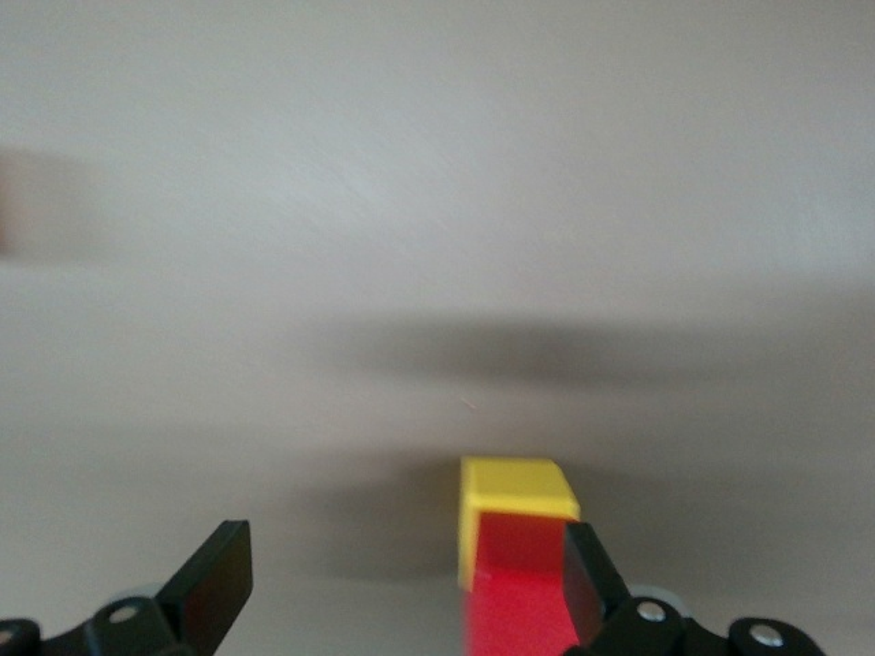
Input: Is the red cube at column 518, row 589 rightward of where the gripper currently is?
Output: yes
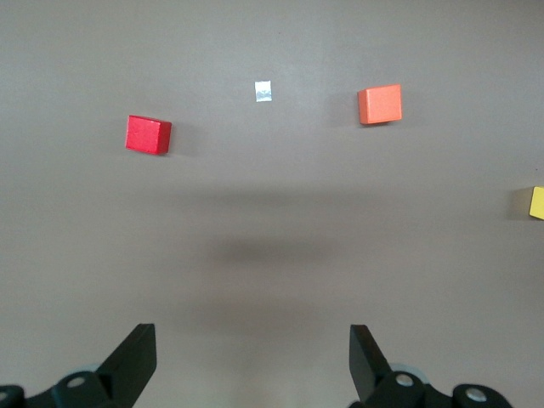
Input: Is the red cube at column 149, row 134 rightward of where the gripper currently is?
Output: no
